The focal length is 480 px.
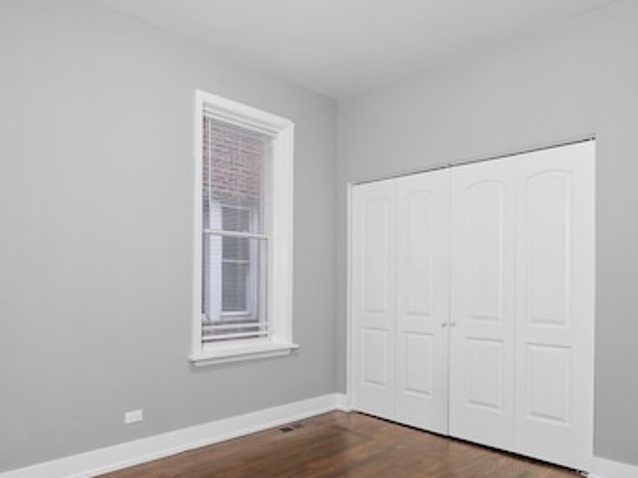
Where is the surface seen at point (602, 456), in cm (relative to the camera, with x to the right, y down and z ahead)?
(183, 145, 332)

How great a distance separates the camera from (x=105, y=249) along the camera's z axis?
314cm

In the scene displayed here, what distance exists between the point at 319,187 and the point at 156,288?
208cm

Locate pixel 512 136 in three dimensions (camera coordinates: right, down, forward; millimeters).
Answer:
(1422, -748, 3940)

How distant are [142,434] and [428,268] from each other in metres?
2.73

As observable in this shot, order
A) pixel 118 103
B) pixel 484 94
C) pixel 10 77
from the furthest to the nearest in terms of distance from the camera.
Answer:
1. pixel 484 94
2. pixel 118 103
3. pixel 10 77

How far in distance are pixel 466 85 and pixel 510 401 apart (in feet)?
8.30

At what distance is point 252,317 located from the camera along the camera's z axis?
14.2ft

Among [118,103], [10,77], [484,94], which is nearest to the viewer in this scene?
[10,77]

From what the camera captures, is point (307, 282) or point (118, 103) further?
point (307, 282)

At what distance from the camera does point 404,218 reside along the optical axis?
4553mm

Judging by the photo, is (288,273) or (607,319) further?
(288,273)

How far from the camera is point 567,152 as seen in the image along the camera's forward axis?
3691mm

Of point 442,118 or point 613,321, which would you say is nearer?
point 613,321

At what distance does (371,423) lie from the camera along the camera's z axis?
4332 mm

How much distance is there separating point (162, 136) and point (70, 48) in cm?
81

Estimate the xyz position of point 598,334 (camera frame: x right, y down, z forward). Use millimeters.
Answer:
(1821, 653, 3419)

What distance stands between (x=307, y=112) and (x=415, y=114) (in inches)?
39.8

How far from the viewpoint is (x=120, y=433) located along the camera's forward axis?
3091 mm

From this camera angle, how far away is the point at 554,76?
3.78 meters

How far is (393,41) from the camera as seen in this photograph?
13.1 feet

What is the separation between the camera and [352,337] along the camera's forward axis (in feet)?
15.8

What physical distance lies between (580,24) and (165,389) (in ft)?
12.7
